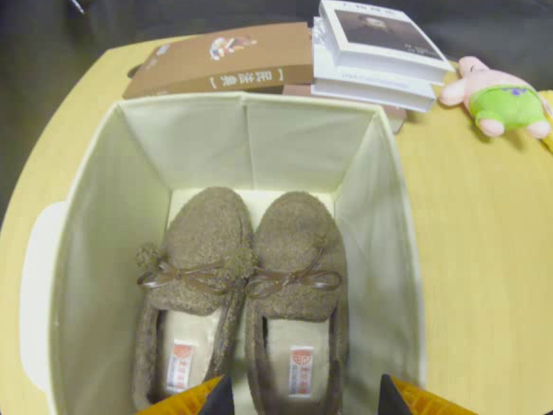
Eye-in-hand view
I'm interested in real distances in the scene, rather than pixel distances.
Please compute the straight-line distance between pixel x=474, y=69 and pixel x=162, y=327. roughly 71.5 centimetres
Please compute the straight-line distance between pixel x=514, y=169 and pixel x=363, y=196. roughly 37.4 centimetres
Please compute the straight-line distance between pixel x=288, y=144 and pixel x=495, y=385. roughly 39.1 centimetres
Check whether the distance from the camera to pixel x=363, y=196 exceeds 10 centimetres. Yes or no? yes
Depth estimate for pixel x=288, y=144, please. roughly 26.4 centimetres
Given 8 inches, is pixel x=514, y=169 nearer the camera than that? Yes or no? no
